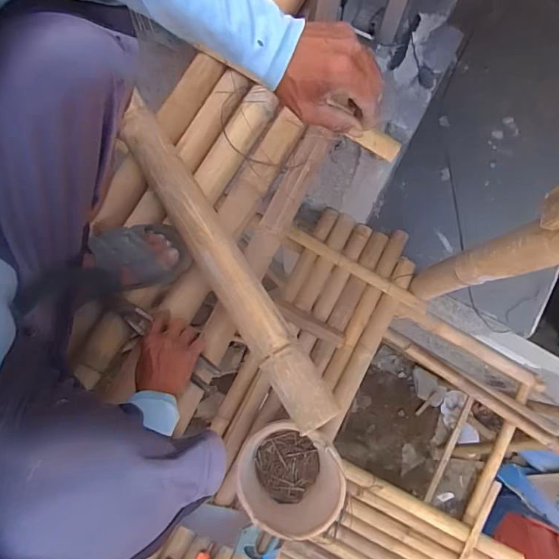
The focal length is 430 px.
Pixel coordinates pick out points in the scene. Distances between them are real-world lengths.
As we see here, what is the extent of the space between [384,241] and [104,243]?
38.34 inches

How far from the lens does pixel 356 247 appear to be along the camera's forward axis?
4.672 feet

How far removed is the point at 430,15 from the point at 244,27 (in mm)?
722

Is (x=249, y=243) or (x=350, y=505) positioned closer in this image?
(x=249, y=243)

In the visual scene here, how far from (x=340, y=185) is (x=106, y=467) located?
1097 millimetres

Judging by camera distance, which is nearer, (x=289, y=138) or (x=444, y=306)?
(x=289, y=138)

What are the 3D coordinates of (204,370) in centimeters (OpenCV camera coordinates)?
(-11.9, 14.4, 68.5)

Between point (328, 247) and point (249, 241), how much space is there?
2.263ft

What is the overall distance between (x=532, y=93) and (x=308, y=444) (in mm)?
1564

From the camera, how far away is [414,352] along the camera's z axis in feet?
6.410

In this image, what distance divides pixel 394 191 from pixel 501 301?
54.8 centimetres

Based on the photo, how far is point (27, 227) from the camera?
16.82 inches

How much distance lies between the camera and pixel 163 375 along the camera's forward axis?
0.622 m

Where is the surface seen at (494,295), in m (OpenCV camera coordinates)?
(0.762, 0.057, 1.516)

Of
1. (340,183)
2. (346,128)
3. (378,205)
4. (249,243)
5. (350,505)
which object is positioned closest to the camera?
(346,128)

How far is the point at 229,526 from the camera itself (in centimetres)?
124.8

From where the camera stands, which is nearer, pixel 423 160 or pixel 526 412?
pixel 423 160

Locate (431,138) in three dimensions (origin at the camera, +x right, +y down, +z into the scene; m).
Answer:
(0.568, -0.529, 1.603)

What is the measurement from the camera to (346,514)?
6.557 ft

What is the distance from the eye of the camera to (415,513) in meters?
1.973

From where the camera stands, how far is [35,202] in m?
0.421

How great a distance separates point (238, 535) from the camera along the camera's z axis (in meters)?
1.242

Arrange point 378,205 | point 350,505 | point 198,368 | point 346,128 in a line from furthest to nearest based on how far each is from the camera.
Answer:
point 350,505
point 378,205
point 198,368
point 346,128
